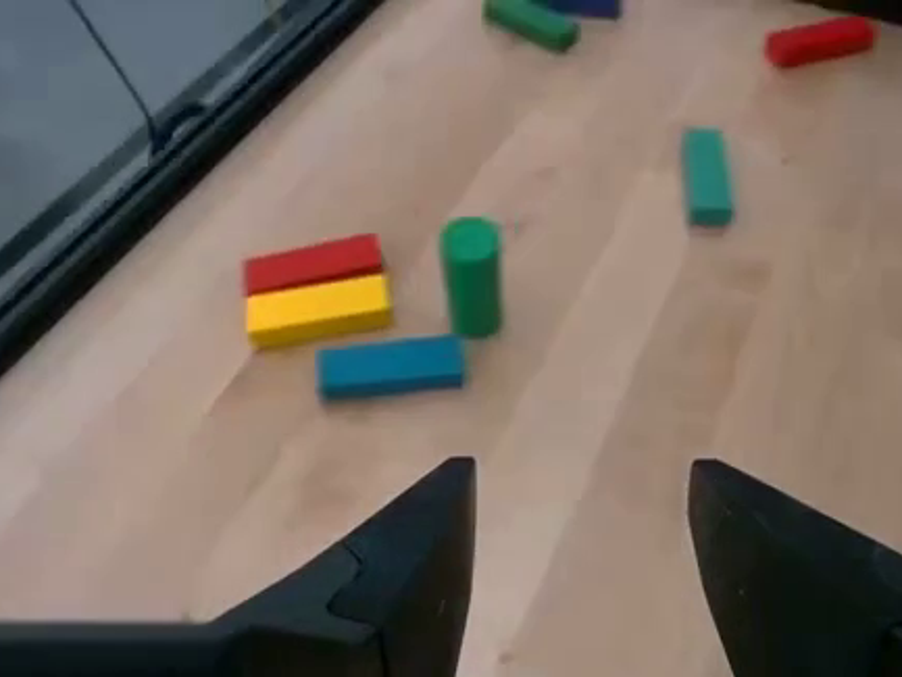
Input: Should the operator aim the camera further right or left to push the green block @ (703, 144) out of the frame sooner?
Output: left
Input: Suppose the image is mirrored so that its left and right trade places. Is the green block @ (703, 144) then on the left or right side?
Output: left
